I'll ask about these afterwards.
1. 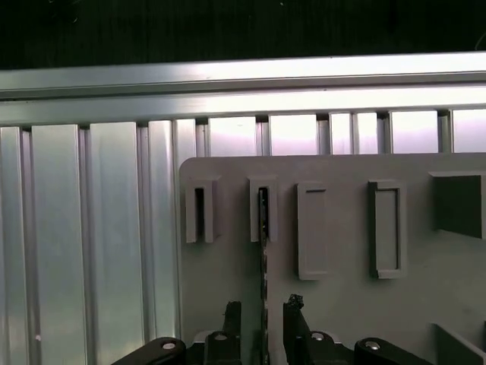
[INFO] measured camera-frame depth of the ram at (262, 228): 169 mm
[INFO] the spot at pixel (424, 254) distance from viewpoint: 190 mm
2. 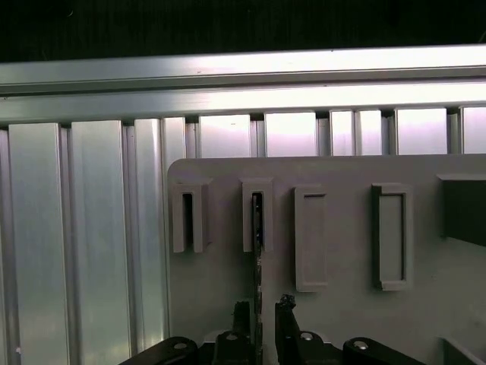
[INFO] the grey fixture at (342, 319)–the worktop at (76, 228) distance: 171 mm
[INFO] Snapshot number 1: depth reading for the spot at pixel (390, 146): 196 mm
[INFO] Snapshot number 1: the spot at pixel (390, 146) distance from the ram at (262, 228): 102 mm
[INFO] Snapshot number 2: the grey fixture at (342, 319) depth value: 178 mm
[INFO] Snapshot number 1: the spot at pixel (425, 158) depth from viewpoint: 190 mm
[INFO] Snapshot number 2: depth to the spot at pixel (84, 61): 181 mm
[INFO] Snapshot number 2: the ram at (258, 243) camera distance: 159 mm
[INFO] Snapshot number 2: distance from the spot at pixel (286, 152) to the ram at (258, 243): 58 mm
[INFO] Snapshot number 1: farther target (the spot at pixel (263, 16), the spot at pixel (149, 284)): the spot at pixel (263, 16)
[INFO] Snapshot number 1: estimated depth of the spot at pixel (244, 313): 192 mm
